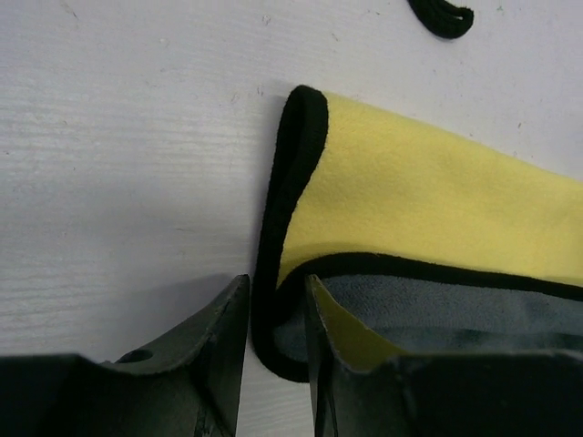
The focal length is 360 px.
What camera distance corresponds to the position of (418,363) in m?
0.033

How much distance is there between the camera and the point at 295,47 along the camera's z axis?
159 millimetres

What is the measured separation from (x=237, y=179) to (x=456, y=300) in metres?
0.136

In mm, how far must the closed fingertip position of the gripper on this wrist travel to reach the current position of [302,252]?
24

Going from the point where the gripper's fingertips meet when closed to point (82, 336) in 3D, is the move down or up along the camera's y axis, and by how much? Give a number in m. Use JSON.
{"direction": "down", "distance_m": 0.020}

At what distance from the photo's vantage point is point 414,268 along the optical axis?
0.185 meters

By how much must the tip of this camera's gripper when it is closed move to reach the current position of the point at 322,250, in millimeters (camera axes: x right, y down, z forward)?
(20, -10, 23)

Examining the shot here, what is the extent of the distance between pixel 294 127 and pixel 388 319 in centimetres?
10.6

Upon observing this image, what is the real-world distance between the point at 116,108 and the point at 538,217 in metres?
0.257

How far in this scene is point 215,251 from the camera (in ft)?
0.500

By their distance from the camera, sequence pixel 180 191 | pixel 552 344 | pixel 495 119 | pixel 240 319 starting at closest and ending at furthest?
pixel 240 319 < pixel 180 191 < pixel 495 119 < pixel 552 344

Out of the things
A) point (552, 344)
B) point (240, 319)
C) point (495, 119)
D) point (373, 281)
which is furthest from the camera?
point (552, 344)

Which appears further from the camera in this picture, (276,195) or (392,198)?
(392,198)

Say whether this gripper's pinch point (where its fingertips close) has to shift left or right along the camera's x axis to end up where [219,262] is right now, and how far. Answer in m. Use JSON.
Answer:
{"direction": "left", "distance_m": 0.025}

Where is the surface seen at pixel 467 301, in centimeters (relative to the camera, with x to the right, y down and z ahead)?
(9.6, 4.5, 19.8)

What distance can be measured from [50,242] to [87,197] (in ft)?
0.068

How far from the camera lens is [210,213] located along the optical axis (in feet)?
0.493

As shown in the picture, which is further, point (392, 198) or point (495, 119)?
point (495, 119)

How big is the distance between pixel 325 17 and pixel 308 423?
7.82 inches

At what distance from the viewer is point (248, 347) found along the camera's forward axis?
0.535ft

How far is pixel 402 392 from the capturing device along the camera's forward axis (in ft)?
0.112

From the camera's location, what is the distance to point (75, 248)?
0.430 feet

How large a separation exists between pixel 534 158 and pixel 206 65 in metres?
0.216

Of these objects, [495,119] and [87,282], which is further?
[495,119]

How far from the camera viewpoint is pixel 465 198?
204mm

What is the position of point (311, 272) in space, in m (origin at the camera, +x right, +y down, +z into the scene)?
(0.006, 0.024, 0.165)

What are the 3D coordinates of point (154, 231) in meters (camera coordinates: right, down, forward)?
(-0.057, 0.004, 0.142)
